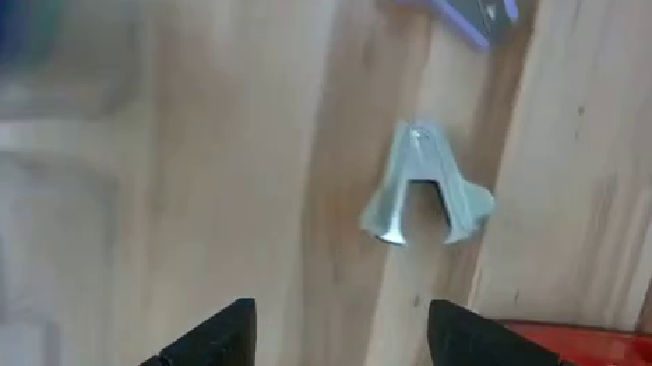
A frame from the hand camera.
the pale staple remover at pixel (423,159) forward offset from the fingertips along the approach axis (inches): 3.9
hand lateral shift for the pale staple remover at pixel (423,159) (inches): right by 1.6
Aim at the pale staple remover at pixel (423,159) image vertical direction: up
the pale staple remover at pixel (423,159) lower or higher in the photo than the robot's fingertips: higher
